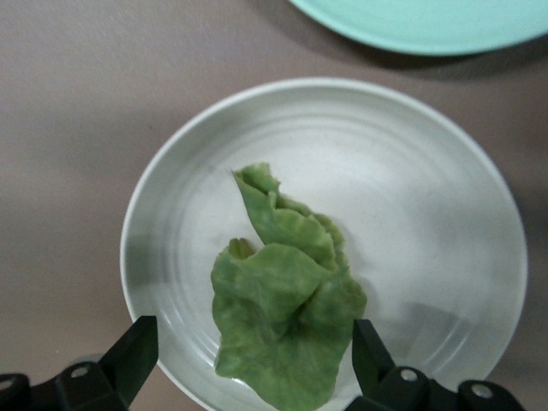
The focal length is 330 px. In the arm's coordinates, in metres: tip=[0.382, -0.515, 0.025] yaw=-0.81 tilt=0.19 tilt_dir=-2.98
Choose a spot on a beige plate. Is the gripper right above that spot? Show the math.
Beige plate: at (412, 197)
Where the gripper would land: (259, 322)
Gap right in the picture ≈ 0.076 m
Gap up in the picture ≈ 0.064 m
Picture right, in the arm's axes = (cos(yaw), sin(yaw)) = (cos(-0.81), sin(-0.81)) = (0.689, -0.724)
Picture up, in the arm's axes = (-sin(yaw), cos(yaw)) = (0.724, 0.689)
Move = gap right × picture right + gap up × picture up = 0.076 × (0.689, -0.724) + 0.064 × (0.724, 0.689) = (0.099, -0.011) m
New position = tip + move = (0.382, -0.515) + (0.099, -0.011) = (0.481, -0.526) m
Distance to move = √(0.099² + (-0.011)²) = 0.100 m
Lined up (within 0.02 m)? 0.100 ≥ 0.02, so no
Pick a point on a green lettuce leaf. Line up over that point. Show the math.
Green lettuce leaf: at (287, 300)
Where the gripper would land: (259, 322)
Gap right in the picture ≈ 0.016 m
Gap up in the picture ≈ 0.021 m
Picture right, in the arm's axes = (cos(yaw), sin(yaw)) = (cos(-0.81), sin(-0.81)) = (0.689, -0.724)
Picture up, in the arm's axes = (-sin(yaw), cos(yaw)) = (0.724, 0.689)
Move = gap right × picture right + gap up × picture up = 0.016 × (0.689, -0.724) + 0.021 × (0.724, 0.689) = (0.026, 0.003) m
New position = tip + move = (0.382, -0.515) + (0.026, 0.003) = (0.408, -0.512) m
Distance to move = √(0.026² + 0.003²) = 0.026 m
Already lined up (within 0.02 m)? 0.026 ≥ 0.02, so no
